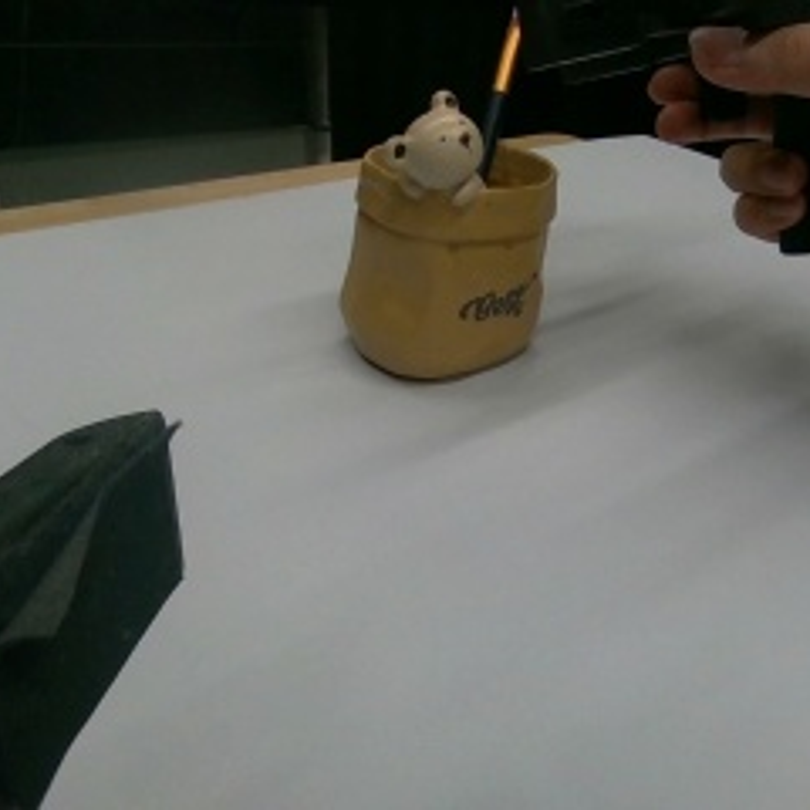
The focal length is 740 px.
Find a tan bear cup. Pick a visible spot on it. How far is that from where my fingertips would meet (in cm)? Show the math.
Where the fingertips would meet: at (518, 454), depth ≈ 11.4 cm
Tan bear cup: at (443, 291), depth ≈ 27.3 cm
Forward = object depth − fingertip depth = 27.3 − 11.4 = 15.9 cm
Right of the fingertips ≈ -1.4 cm
Down from the fingertips ≈ -5.0 cm
Total distance = √(forward² + right² + down²) = √(15.9² + (-1.4)² + (-5.0)²) = 16.7 cm
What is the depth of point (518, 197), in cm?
26.8
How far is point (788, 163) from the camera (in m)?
0.267
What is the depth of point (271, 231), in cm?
42.1
